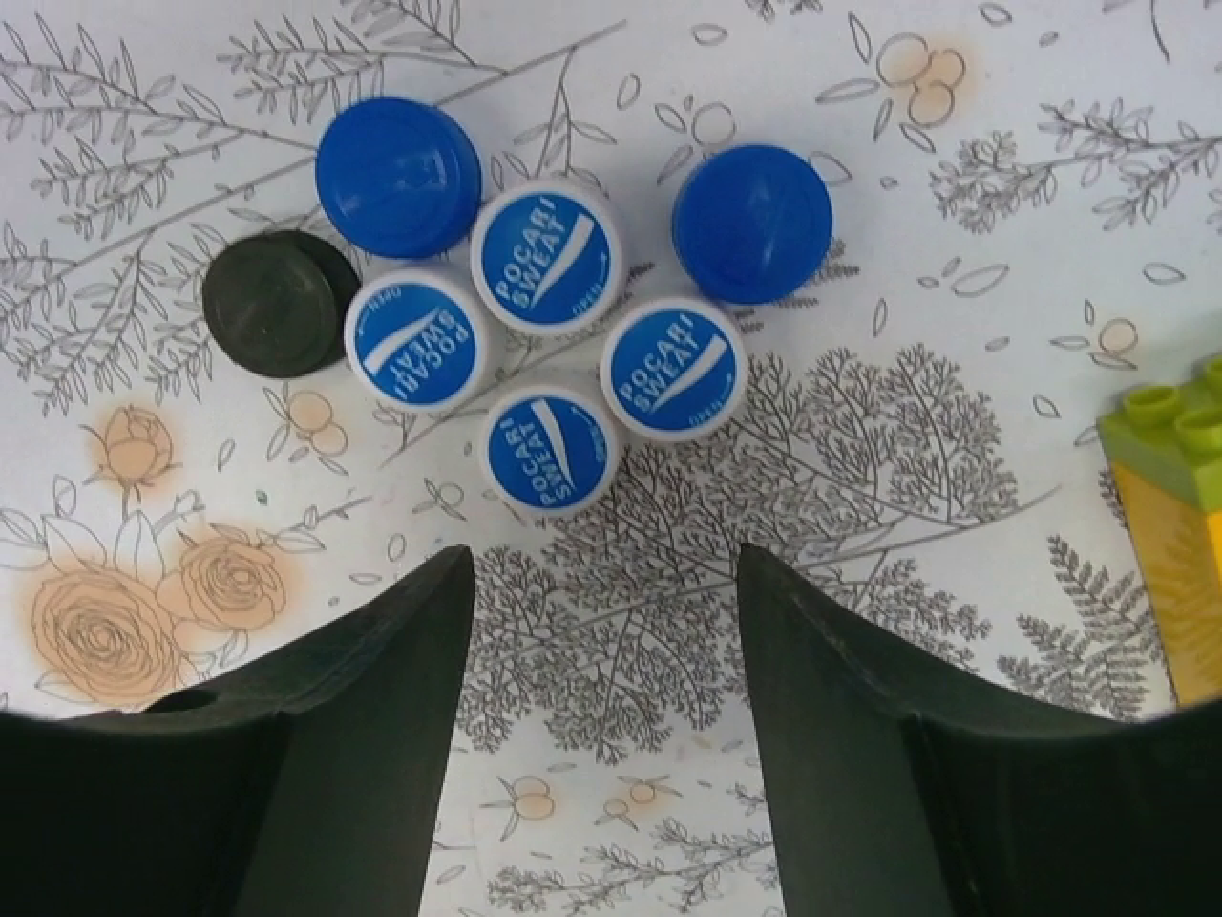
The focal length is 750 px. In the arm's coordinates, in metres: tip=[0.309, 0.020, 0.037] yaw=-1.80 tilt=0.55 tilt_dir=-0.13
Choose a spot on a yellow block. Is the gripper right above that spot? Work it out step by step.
Yellow block: at (1177, 539)
Where the gripper would land: (613, 513)
Gap right in the picture ≈ 0.114 m
Gap up in the picture ≈ 0.004 m
Picture right, in the arm's axes = (cos(yaw), sin(yaw)) = (cos(-1.80), sin(-1.80)) = (-0.227, -0.974)
Picture up, in the arm's axes = (-sin(yaw), cos(yaw)) = (0.974, -0.227)
Move = gap right × picture right + gap up × picture up = 0.114 × (-0.227, -0.974) + 0.004 × (0.974, -0.227) = (-0.022, -0.112) m
New position = tip + move = (0.309, 0.020) + (-0.022, -0.112) = (0.287, -0.092) m
Length of the move = √((-0.022)² + (-0.112)²) = 0.114 m
Lined up (within 0.02 m)? 0.114 ≥ 0.02, so no
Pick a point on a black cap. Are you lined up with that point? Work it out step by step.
Black cap: at (277, 291)
Where the gripper would land: (613, 513)
Gap right in the picture ≈ -0.066 m
Gap up in the picture ≈ 0.051 m
Picture right, in the arm's axes = (cos(yaw), sin(yaw)) = (cos(-1.80), sin(-1.80)) = (-0.227, -0.974)
Picture up, in the arm's axes = (-sin(yaw), cos(yaw)) = (0.974, -0.227)
Move = gap right × picture right + gap up × picture up = -0.066 × (-0.227, -0.974) + 0.051 × (0.974, -0.227) = (0.065, 0.053) m
New position = tip + move = (0.309, 0.020) + (0.065, 0.053) = (0.374, 0.073) m
Length of the move = √(0.065² + 0.053²) = 0.084 m
Lined up (within 0.02 m)? 0.084 ≥ 0.02, so no
